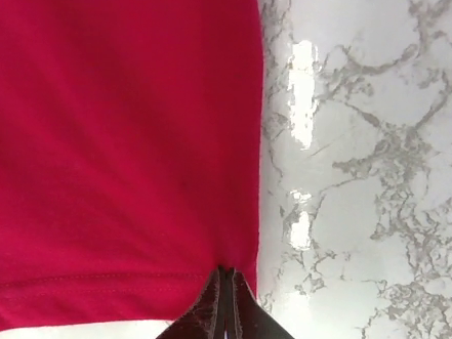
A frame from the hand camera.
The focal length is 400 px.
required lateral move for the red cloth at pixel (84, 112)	Left
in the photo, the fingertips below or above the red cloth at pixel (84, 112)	Below
